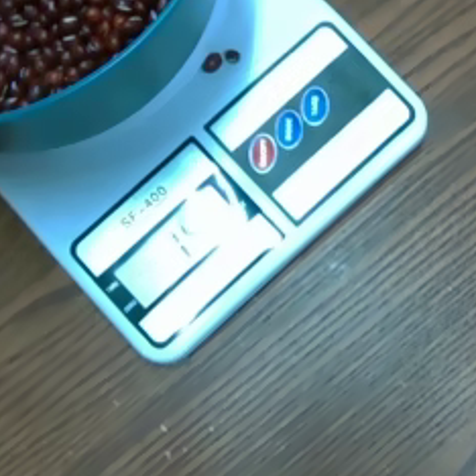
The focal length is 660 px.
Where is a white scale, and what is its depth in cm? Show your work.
Position in the image: (177, 206)
Edge pixels: (63, 267), (344, 20)
Size in pixels = √((344 - 63)² + (267 - 20)²) = 374 px
Physical size ≈ 15.2 cm
Depth = focal length · physical size / size in pixels = 660 · 15.2 / 374 = 26.8 cm
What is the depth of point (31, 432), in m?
0.27
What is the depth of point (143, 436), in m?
0.27
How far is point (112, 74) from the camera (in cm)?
19.6
